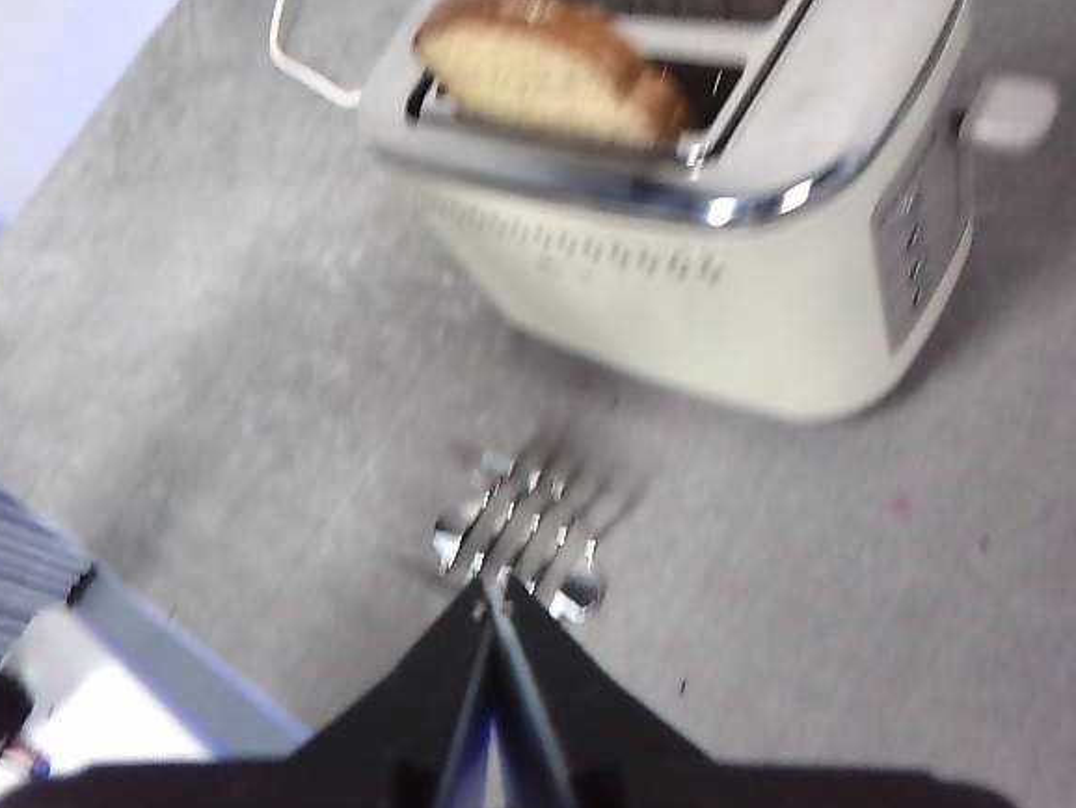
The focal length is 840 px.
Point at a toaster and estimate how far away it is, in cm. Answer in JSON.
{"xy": [767, 267], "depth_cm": 30.1}
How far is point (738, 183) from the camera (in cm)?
28.2
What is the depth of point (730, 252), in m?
0.30
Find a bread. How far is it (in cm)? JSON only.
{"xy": [527, 62], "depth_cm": 30.8}
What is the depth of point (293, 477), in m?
0.56
